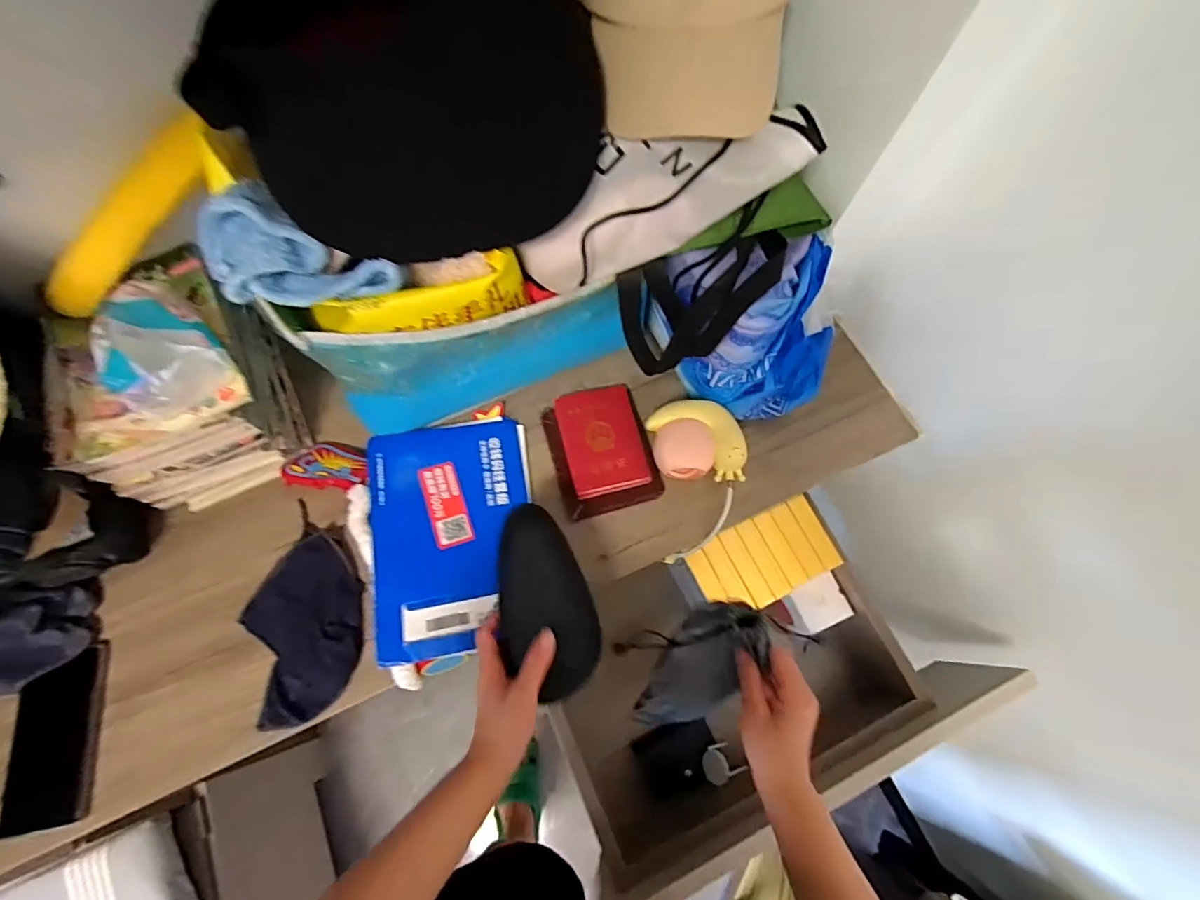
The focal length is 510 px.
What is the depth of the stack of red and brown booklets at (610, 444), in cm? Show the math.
Endpoints: (581, 390), (615, 511)
Real size ≈ 15.6 cm
Size in the image = √((615 - 581)² + (511 - 390)²) = 126 px
Distance = focal length · real size / size in the image = 510 · 15.6 / 126 = 63.1 cm
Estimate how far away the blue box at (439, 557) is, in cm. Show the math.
Endpoints: (446, 426), (455, 655)
Real size ≈ 26.1 cm
Size in the image = √((455 - 446)² + (655 - 426)²) = 229 px
Distance = focal length · real size / size in the image = 510 · 26.1 / 229 = 58.1 cm
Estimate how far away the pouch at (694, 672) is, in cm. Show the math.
Endpoints: (634, 716), (768, 623)
Real size ≈ 15.7 cm
Size in the image = √((768 - 634)² + (716 - 623)²) = 163 px
Distance = focal length · real size / size in the image = 510 · 15.7 / 163 = 49.1 cm
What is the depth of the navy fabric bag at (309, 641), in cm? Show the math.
Endpoints: (295, 542), (324, 712)
Real size ≈ 18.5 cm
Size in the image = √((324 - 295)² + (712 - 542)²) = 172 px
Distance = focal length · real size / size in the image = 510 · 18.5 / 172 = 54.9 cm
